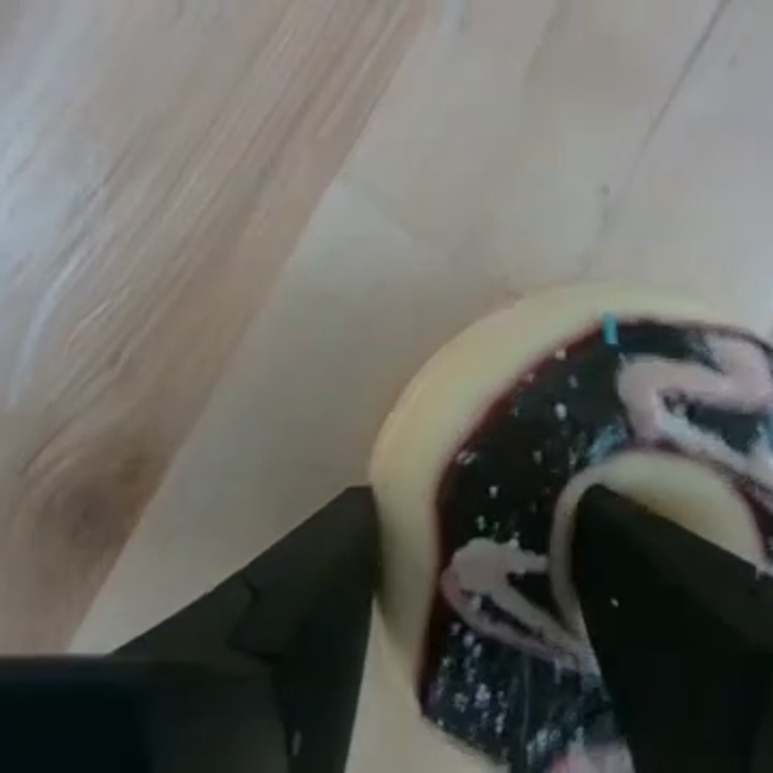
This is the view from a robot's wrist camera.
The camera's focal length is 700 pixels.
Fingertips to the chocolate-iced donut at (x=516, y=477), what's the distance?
About 2cm straight-line.
